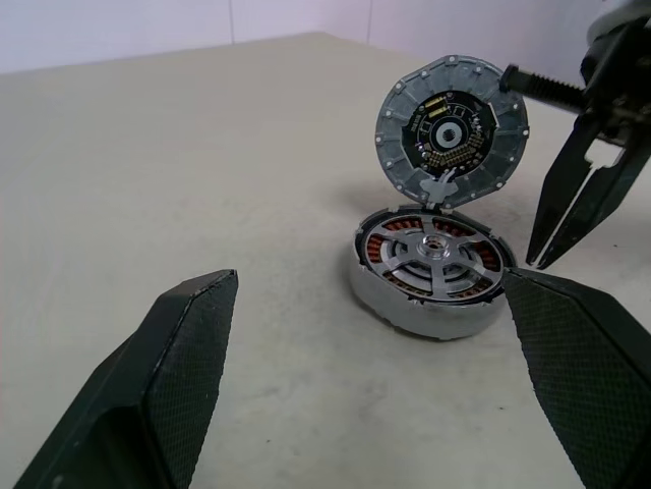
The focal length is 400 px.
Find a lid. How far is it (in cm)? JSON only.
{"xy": [451, 132], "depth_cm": 22.3}
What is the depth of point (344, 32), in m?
0.831
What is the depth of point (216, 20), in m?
0.672
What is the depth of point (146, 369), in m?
0.061
